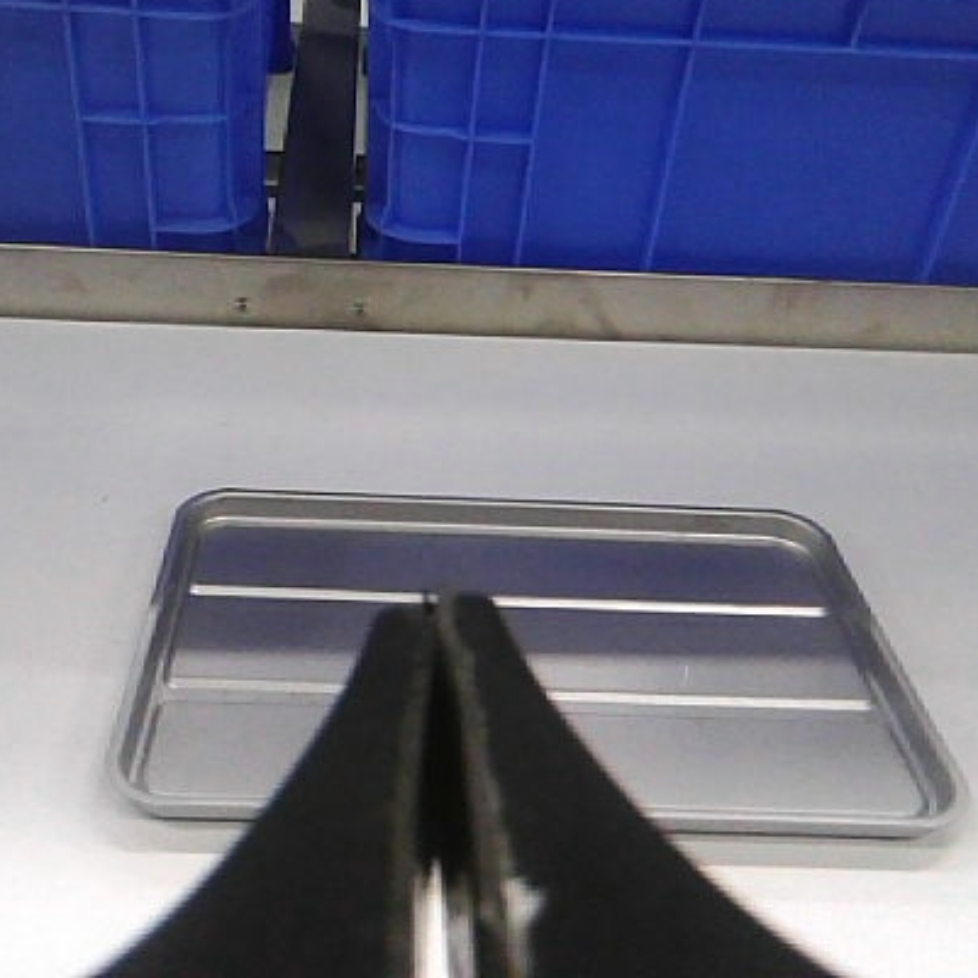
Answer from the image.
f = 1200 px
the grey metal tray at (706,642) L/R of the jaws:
Right
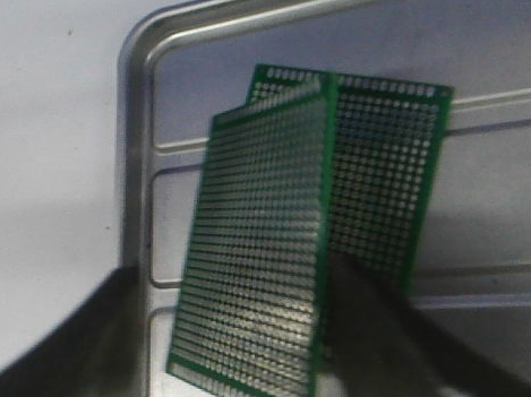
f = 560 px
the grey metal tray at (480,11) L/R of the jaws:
Right
